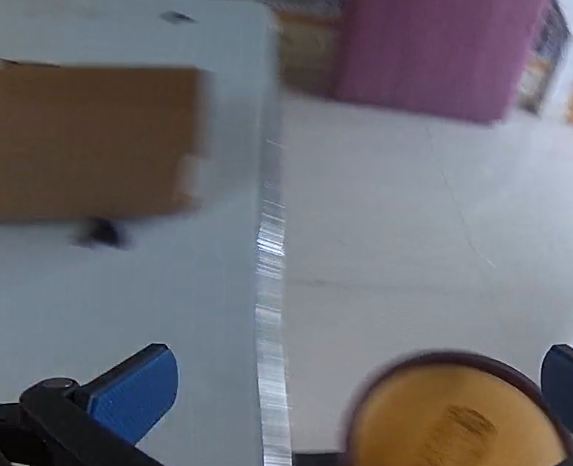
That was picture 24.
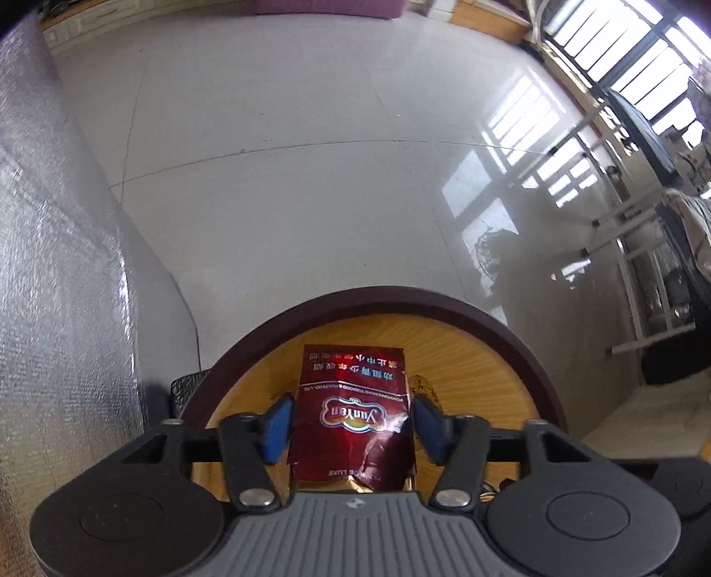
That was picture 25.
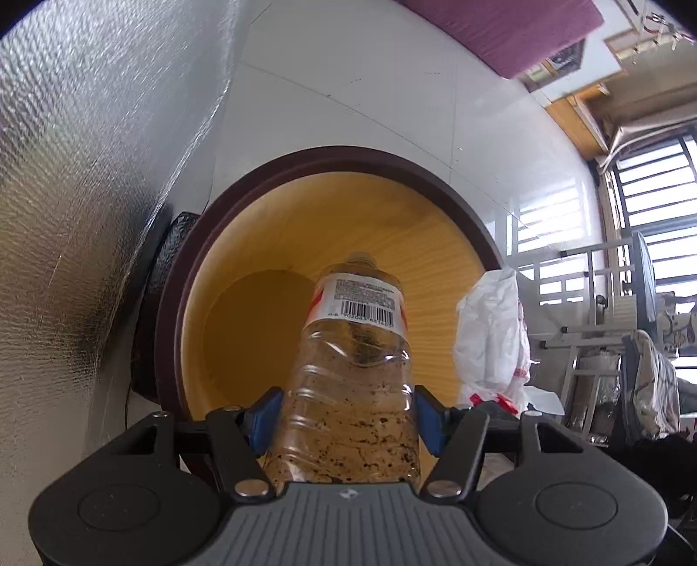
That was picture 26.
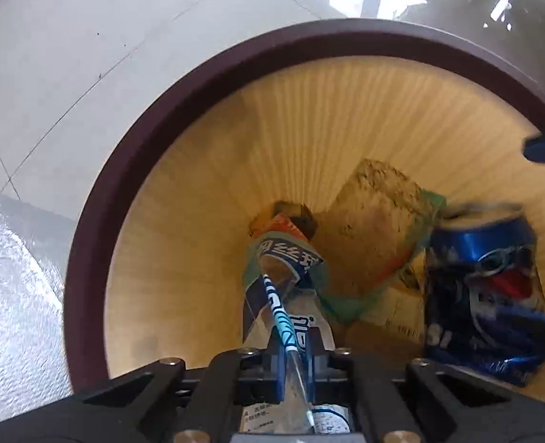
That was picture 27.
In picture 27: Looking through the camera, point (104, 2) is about 0.82 metres away.
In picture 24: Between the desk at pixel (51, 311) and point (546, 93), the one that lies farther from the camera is point (546, 93).
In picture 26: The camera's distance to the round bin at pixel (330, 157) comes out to 0.18 metres.
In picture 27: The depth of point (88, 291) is 0.12 metres.
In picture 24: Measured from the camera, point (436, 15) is 1.83 metres away.
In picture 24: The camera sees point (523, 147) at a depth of 2.08 metres.
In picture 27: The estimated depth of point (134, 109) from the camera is 0.73 metres.
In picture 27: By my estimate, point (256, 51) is 0.13 metres from the camera.
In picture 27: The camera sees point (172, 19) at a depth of 0.78 metres.
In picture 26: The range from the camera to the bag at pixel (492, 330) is 0.18 metres.
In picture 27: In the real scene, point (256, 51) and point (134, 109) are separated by 0.69 metres, point to point.
